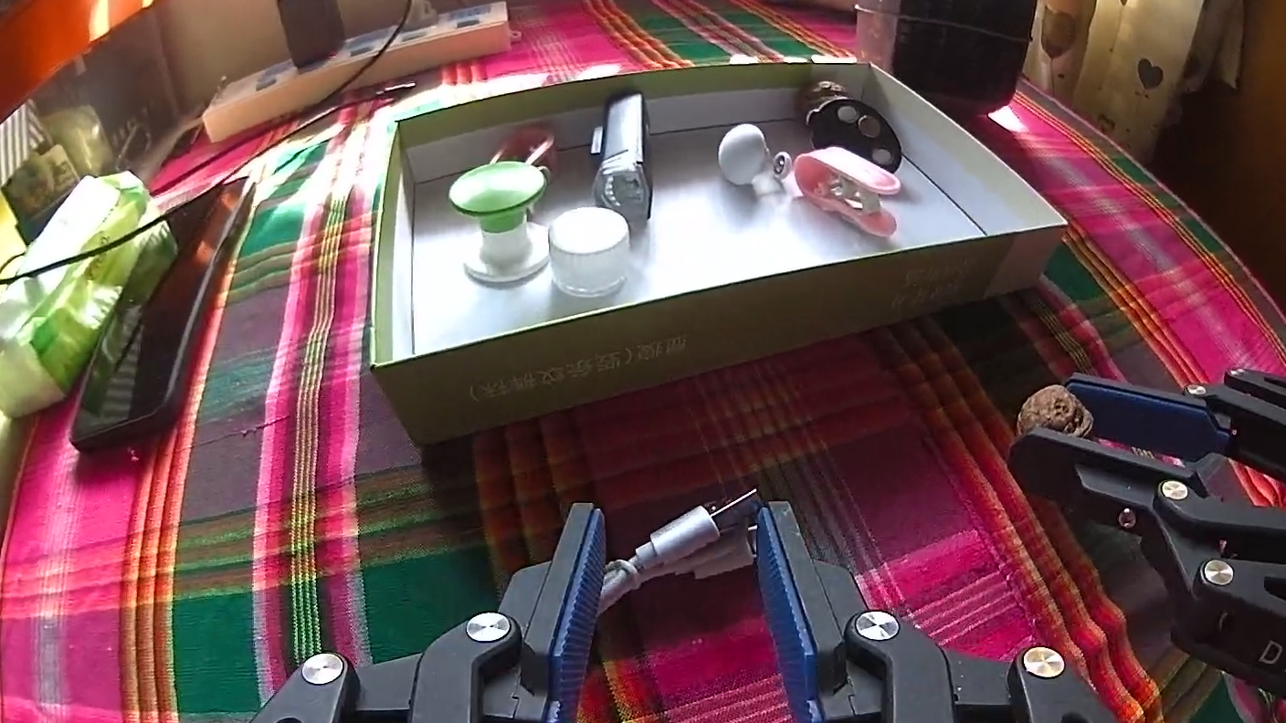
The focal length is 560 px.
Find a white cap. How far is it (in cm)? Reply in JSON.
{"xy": [585, 243], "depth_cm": 17.4}
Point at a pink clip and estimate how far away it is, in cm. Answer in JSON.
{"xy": [839, 182], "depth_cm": 21.2}
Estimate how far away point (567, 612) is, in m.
0.084
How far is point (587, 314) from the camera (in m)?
0.132
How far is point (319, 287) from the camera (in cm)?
19.2
